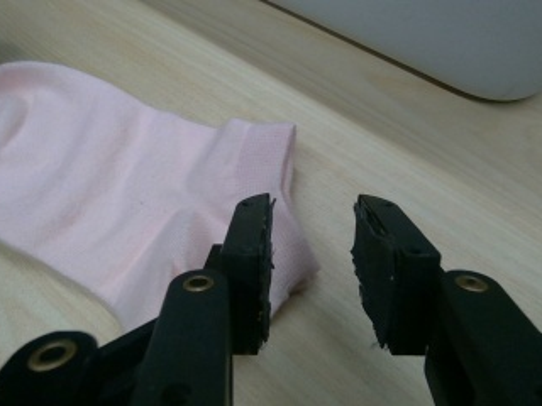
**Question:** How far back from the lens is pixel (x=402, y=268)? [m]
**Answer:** ~0.071 m

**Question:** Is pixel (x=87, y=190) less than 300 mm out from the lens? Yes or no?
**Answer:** yes

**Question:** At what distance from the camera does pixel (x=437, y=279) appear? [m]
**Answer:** ~0.071 m

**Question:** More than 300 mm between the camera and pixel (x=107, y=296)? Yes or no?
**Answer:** no

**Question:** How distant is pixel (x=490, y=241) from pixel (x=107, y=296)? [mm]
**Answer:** ~146 mm

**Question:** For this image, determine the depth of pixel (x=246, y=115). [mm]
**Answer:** ~175 mm

